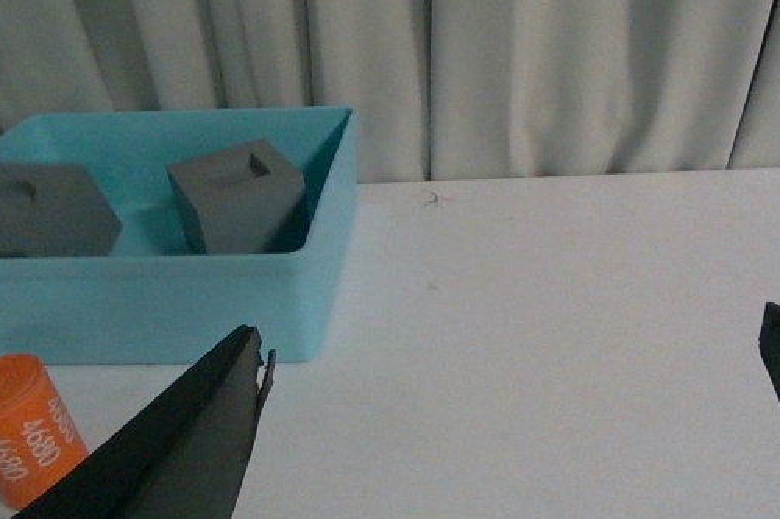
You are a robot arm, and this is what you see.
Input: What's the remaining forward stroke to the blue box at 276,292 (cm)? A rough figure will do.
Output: 24 centimeters.
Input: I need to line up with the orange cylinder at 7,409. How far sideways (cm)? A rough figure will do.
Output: Left by 23 centimeters.
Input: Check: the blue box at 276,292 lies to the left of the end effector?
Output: Yes.
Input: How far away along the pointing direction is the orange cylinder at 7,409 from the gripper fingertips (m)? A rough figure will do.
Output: 0.14 meters.
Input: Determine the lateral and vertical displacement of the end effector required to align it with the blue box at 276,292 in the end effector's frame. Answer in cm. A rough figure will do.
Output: Left by 11 centimeters, then down by 19 centimeters.
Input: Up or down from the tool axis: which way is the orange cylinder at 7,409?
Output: Down.
